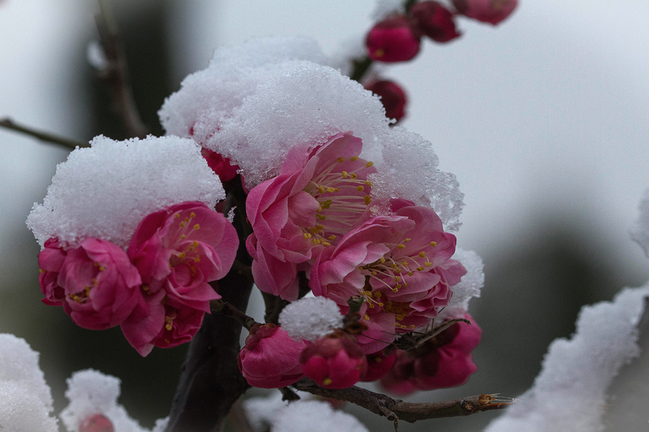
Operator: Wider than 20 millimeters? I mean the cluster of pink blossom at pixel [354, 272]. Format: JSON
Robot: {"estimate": true}
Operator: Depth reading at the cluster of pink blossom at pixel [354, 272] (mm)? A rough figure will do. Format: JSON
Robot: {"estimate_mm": 117}
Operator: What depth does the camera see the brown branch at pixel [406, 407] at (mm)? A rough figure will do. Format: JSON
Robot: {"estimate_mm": 118}
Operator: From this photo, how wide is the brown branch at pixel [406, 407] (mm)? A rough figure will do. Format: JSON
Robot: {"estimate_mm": 3}
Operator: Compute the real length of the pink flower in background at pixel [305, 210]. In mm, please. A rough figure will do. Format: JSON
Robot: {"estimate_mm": 28}
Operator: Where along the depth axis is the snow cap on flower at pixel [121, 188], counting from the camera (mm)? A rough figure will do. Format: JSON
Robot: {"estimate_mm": 114}
